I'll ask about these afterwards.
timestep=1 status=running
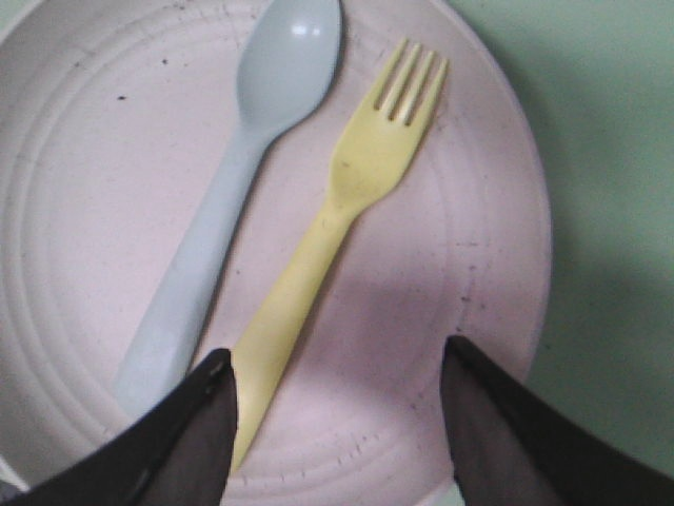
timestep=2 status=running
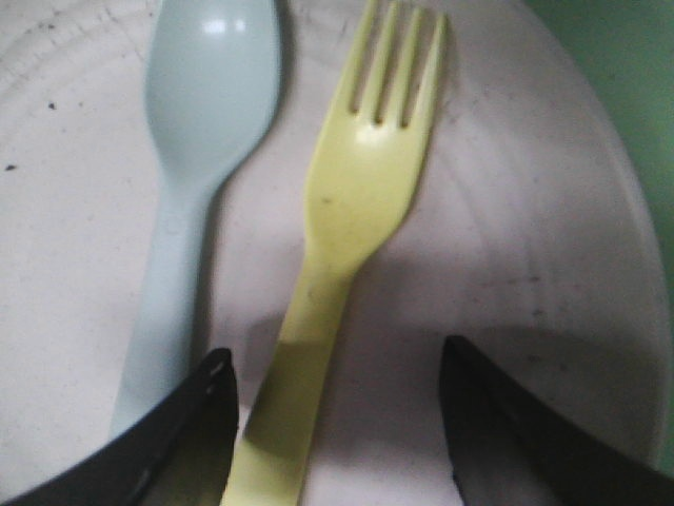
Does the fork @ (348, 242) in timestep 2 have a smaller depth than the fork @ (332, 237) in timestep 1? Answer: yes
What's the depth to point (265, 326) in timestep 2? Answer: 12.6 centimeters
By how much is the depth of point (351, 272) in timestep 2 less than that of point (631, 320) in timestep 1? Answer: 5.9 centimeters
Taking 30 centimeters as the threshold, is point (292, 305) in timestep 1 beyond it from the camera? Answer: no
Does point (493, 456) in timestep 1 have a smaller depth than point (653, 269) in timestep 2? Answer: yes
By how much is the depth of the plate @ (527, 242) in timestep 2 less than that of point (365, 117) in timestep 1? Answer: 6.6 centimeters
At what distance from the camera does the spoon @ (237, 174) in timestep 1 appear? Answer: 18.0 centimeters
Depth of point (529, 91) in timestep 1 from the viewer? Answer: 18.0 centimeters
